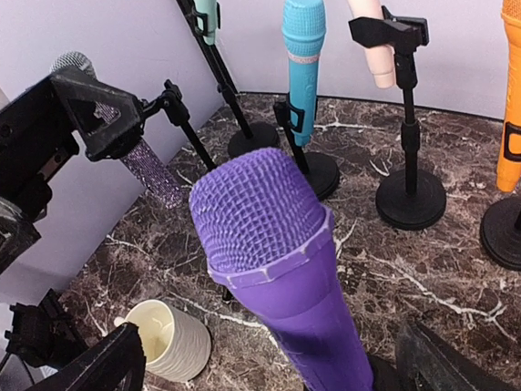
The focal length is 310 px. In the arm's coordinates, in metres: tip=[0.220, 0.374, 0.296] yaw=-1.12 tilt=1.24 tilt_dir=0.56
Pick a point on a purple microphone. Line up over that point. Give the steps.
Purple microphone: at (264, 226)
Where the gripper would land: (293, 361)
Error right in the picture ≈ 0.007 m (measured parallel to the ground, though from here the point appears left of the landing spot)
Error up in the picture ≈ 0.028 m
Picture right, in the arm's axes = (cos(yaw), sin(yaw)) = (cos(-1.12), sin(-1.12)) = (0.436, -0.900)
Picture up, in the arm's axes = (-sin(yaw), cos(yaw)) = (0.900, 0.436)
Move = error right × picture right + error up × picture up = 0.007 × (0.436, -0.900) + 0.028 × (0.900, 0.436) = (0.028, 0.006) m
Target = tip + move = (0.220, 0.374) + (0.028, 0.006) = (0.248, 0.380) m
Length of the move = √(0.028² + 0.006²) = 0.029 m
Lined up before moving (within 0.02 m)? 0.029 ≥ 0.02, so no
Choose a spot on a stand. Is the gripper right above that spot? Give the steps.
Stand: at (410, 199)
Where the gripper would land: (293, 361)
Error right in the picture ≈ 0.129 m
Error up in the picture ≈ 0.253 m
Picture right, in the arm's axes = (cos(yaw), sin(yaw)) = (cos(-1.12), sin(-1.12)) = (0.436, -0.900)
Picture up, in the arm's axes = (-sin(yaw), cos(yaw)) = (0.900, 0.436)
Move = error right × picture right + error up × picture up = 0.129 × (0.436, -0.900) + 0.253 × (0.900, 0.436) = (0.284, -0.006) m
Target = tip + move = (0.220, 0.374) + (0.284, -0.006) = (0.504, 0.368) m
Length of the move = √(0.284² + (-0.006)²) = 0.284 m
Lined up (within 0.02 m)? 0.284 ≥ 0.02, so no
